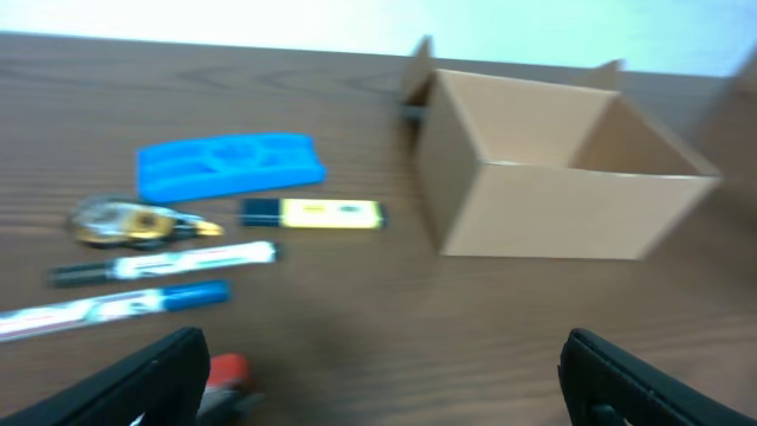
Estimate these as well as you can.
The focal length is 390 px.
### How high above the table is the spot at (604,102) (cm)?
8.7

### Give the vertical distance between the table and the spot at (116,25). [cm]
1.6

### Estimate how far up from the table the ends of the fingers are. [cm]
14.2

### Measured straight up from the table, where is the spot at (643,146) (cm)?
8.0

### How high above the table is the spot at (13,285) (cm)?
0.0

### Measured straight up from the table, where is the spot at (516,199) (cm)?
6.8

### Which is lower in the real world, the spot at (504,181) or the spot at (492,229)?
spot at (492,229)

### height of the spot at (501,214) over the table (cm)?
5.2

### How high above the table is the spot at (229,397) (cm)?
1.6

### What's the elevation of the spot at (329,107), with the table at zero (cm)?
0.0

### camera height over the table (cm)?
23.1

